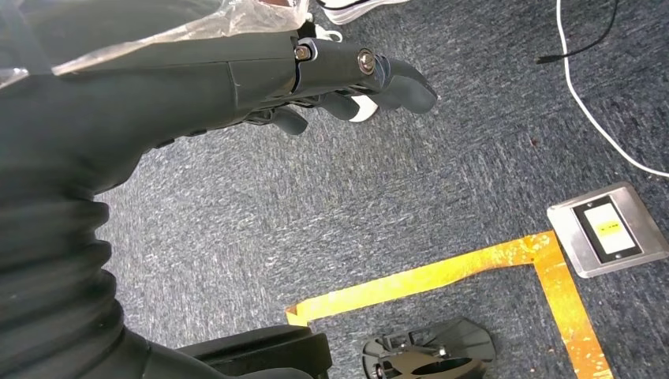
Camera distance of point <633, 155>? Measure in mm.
Roughly 495 mm.

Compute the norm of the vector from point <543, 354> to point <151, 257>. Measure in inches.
37.4 in or so.

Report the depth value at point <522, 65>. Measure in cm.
Around 59.7 cm.

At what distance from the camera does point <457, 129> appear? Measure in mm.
Its depth is about 625 mm.

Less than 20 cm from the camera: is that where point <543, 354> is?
no

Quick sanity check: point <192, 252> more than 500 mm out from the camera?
yes

